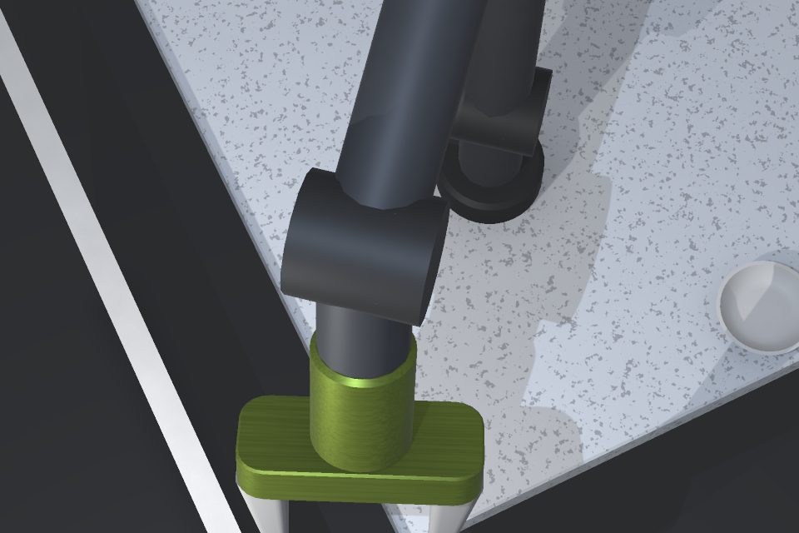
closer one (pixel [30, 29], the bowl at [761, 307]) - the bowl at [761, 307]
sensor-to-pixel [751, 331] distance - 4.5 feet
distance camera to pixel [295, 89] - 4.8 feet
